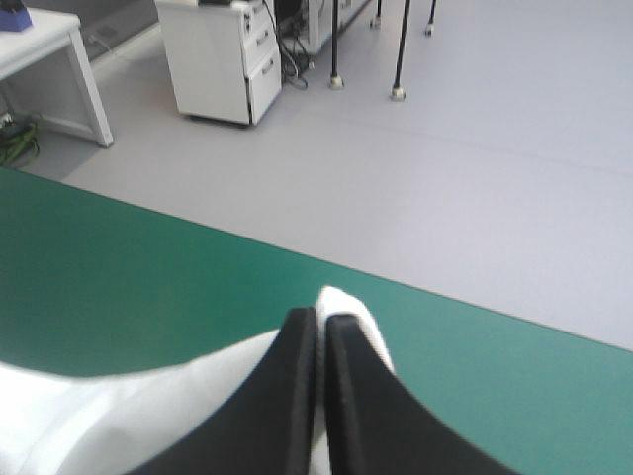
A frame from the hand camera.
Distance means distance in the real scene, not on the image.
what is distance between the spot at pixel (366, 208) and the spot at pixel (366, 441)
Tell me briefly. About 1.94m apart.
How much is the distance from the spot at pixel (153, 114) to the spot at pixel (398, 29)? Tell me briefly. Estimated: 1.80m.
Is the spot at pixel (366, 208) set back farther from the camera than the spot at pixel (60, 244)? yep
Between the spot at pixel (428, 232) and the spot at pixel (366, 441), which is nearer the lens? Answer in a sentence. The spot at pixel (366, 441) is closer.
